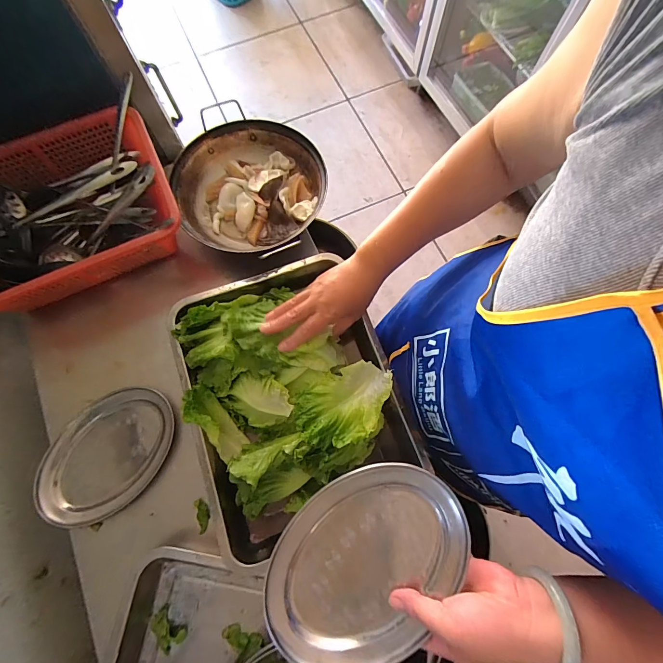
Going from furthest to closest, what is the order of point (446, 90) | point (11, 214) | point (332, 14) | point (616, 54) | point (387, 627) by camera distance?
point (332, 14)
point (446, 90)
point (11, 214)
point (387, 627)
point (616, 54)

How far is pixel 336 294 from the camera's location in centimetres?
45.8

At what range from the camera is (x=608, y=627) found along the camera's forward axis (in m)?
0.265

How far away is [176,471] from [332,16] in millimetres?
2539

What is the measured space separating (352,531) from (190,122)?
1.929 m

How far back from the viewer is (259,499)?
1.513 ft

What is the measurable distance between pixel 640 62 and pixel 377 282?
322mm

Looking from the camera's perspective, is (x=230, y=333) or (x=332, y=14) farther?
(x=332, y=14)

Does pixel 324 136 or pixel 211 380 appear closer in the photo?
pixel 211 380

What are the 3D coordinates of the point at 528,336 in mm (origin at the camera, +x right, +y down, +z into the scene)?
(119, 3, 205)

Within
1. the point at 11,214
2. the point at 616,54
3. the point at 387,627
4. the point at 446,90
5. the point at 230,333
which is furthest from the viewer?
the point at 446,90

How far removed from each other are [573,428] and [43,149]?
77.5 centimetres

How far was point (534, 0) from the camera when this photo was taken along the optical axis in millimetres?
1270

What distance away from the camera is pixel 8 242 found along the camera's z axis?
1.738ft

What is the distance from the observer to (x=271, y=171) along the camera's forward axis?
2.020 ft

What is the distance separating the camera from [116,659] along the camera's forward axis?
420mm

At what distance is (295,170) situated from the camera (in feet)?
2.037

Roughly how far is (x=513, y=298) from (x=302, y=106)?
6.859 ft

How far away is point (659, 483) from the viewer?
151mm

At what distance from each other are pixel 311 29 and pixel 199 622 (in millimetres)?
2505

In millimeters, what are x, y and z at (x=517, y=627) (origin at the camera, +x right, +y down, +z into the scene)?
(145, 230, 266)

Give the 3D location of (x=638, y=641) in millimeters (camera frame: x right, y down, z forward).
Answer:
(231, 232, 256)
